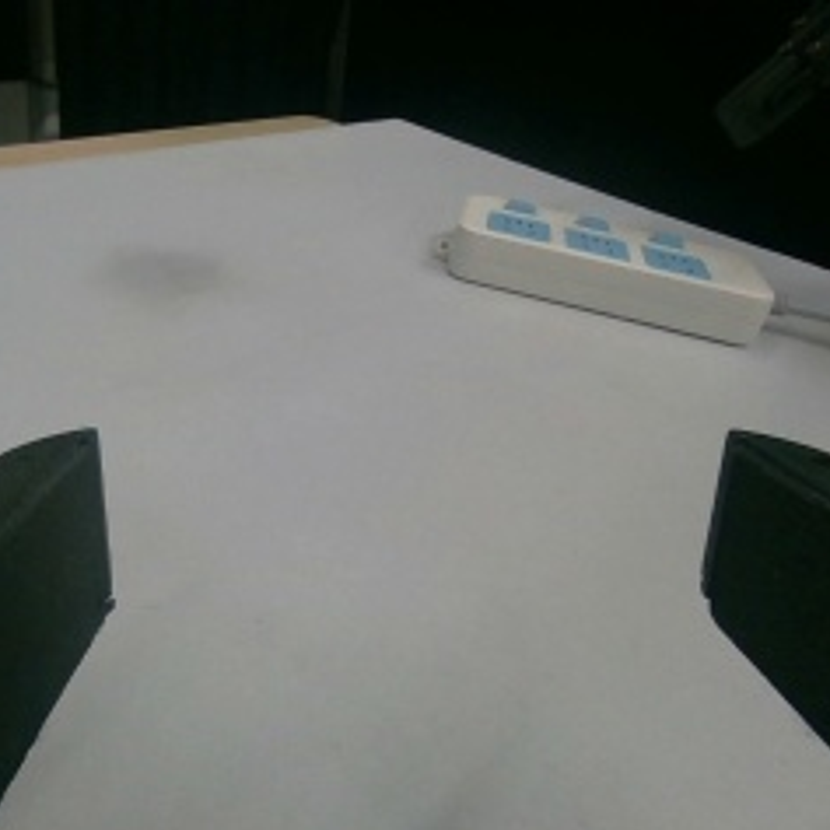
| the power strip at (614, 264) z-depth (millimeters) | 382 |
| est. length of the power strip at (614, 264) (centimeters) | 16.1 |
